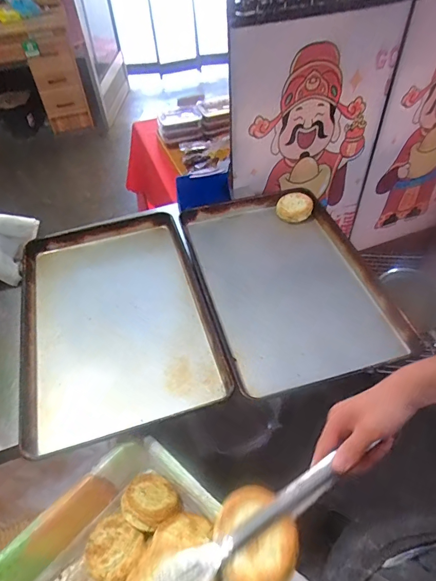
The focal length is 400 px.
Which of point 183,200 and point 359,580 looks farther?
point 183,200

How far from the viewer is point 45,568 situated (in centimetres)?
67.8

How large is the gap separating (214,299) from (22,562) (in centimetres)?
59.3

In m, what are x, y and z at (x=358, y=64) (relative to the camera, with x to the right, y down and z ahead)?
(0.382, -0.612, 1.069)

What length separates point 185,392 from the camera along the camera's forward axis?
2.682 ft

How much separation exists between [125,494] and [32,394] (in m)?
0.28

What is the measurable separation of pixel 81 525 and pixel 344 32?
1244 mm

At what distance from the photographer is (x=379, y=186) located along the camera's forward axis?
4.941 feet

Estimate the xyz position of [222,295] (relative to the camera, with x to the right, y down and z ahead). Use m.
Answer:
(0.010, 0.012, 0.964)

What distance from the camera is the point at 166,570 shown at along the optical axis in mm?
450

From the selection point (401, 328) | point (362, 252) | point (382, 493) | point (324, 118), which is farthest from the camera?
point (362, 252)

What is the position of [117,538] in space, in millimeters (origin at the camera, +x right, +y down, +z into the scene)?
(-171, 423, 691)

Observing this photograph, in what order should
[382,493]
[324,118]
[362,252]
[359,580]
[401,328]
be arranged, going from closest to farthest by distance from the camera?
[359,580]
[401,328]
[324,118]
[382,493]
[362,252]

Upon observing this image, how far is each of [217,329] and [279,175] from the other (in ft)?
2.12

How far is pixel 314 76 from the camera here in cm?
106.2

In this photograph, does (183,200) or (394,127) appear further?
(394,127)

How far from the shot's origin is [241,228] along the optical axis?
1132 millimetres

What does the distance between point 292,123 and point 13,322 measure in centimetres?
92.9

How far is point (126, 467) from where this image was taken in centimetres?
74.0

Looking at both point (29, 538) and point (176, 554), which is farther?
point (29, 538)

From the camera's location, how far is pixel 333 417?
51.9cm

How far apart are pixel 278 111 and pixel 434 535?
103.1cm

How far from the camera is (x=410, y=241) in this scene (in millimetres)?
1682
